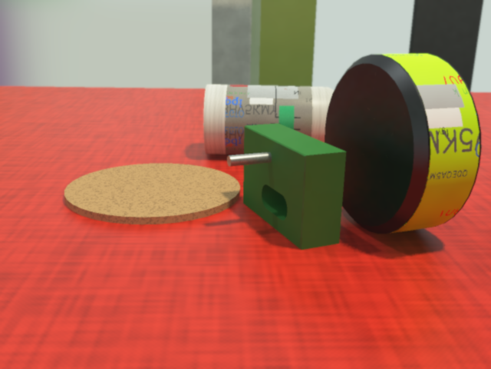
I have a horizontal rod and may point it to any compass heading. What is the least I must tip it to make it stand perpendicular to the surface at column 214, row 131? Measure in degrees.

7 deg

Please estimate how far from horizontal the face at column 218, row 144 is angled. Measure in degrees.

56 deg

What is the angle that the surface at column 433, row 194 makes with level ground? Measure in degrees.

74 deg

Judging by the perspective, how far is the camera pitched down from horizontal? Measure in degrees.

18 deg

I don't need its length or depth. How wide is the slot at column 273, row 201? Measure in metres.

0.013 meters

